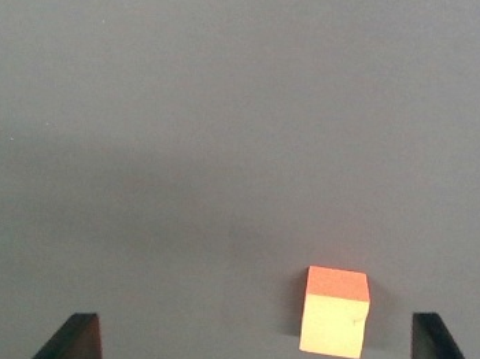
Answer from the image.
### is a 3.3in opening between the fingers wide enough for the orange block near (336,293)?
yes

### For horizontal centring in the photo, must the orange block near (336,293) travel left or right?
left

